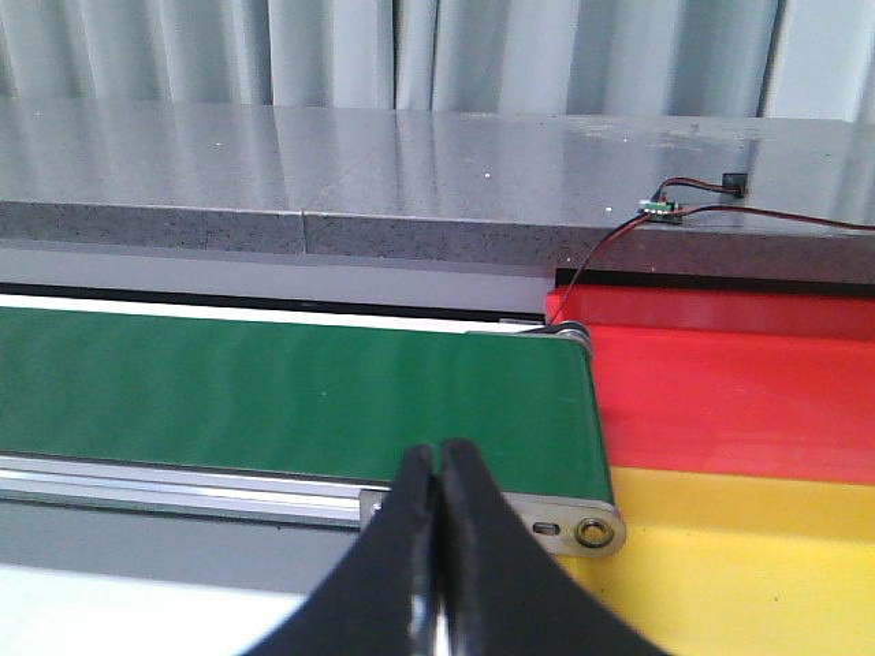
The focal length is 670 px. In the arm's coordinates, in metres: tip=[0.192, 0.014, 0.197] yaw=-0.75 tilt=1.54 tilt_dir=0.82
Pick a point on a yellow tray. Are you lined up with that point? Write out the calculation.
Yellow tray: at (737, 561)
Spot straight below the gripper: below the image
Offset right in the image: about 0.147 m
Offset up in the image: about 0.178 m
Image right, in the arm's axes = (cos(yaw), sin(yaw)) = (cos(-0.75), sin(-0.75)) = (0.732, -0.682)
Image up, in the arm's axes = (-sin(yaw), cos(yaw)) = (0.682, 0.732)
Move = offset right * image right + offset up * image up = 0.147 * (0.732, -0.682) + 0.178 * (0.682, 0.732) = (0.229, 0.030) m
Goal = tip + move = (0.192, 0.014) + (0.229, 0.030) = (0.421, 0.044) m
Length of the move = sqrt(0.229^2 + 0.030^2) = 0.231 m
Lined up (within 0.02 m)? 0.231 >= 0.02, so no
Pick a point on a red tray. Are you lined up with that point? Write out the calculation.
Red tray: at (737, 388)
Spot straight below the gripper: below the image
Offset right in the image: about 0.214 m
Offset up in the image: about 0.344 m
Image right, in the arm's axes = (cos(yaw), sin(yaw)) = (cos(-0.75), sin(-0.75)) = (0.732, -0.682)
Image up, in the arm's axes = (-sin(yaw), cos(yaw)) = (0.682, 0.732)
Move = offset right * image right + offset up * image up = 0.214 * (0.732, -0.682) + 0.344 * (0.682, 0.732) = (0.391, 0.106) m
Goal = tip + move = (0.192, 0.014) + (0.391, 0.106) = (0.583, 0.120) m
Length of the move = sqrt(0.391^2 + 0.106^2) = 0.405 m
Lined up (within 0.02 m)? 0.405 >= 0.02, so no
